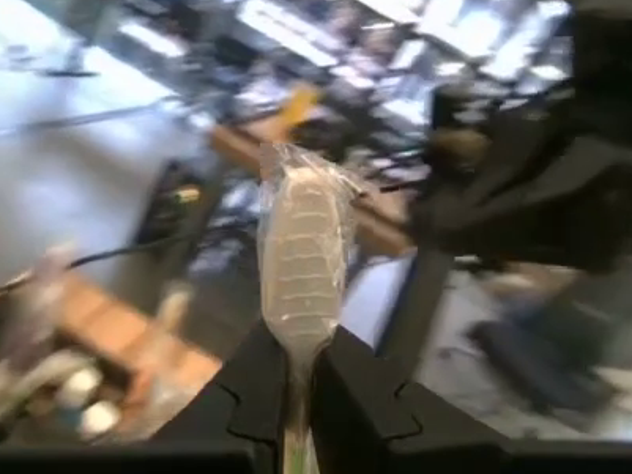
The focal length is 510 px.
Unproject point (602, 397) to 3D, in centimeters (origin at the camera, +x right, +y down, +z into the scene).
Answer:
(115.6, 65.6, 222.0)

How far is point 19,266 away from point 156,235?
0.661m

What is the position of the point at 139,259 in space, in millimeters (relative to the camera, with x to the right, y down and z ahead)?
(-852, 106, 2374)

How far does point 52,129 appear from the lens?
3030 millimetres

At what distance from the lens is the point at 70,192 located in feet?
8.277

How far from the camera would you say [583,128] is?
0.247 metres

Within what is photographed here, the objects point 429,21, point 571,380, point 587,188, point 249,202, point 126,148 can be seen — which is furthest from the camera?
point 429,21

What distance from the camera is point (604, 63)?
9.44 inches

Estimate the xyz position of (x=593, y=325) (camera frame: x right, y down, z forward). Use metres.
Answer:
(1.335, 0.431, 2.652)

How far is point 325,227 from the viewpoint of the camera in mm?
85

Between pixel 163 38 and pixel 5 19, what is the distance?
140.5 cm

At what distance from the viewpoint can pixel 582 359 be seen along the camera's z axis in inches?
99.26

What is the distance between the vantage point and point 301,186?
84mm

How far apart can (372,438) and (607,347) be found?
2961 millimetres

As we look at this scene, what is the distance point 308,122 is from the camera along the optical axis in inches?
69.65

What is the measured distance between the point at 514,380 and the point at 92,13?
403.7cm

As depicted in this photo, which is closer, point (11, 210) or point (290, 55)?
point (11, 210)

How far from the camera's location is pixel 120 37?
13.243 ft

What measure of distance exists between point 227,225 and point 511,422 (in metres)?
1.720

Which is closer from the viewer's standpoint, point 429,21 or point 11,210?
point 11,210

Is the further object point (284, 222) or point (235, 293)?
point (235, 293)

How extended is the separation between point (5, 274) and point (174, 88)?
2708 millimetres

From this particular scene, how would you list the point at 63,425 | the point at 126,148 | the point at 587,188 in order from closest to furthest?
1. the point at 587,188
2. the point at 63,425
3. the point at 126,148
